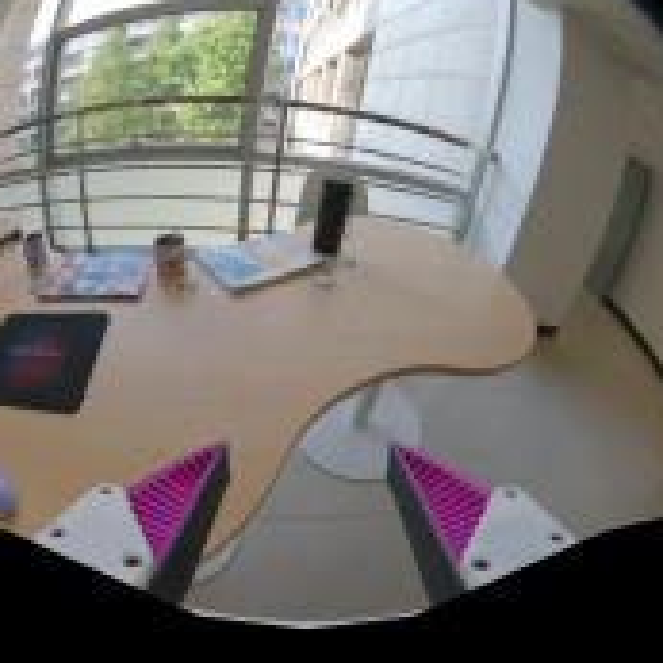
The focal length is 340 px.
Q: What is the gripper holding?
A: The gripper isn't holding anything.
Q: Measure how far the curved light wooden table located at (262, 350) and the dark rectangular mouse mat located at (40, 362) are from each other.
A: Approx. 42.9 cm.
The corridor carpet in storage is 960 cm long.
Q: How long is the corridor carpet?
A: 960 cm
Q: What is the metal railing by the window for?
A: Stopping people from falling
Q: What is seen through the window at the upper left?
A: Green trees and a building
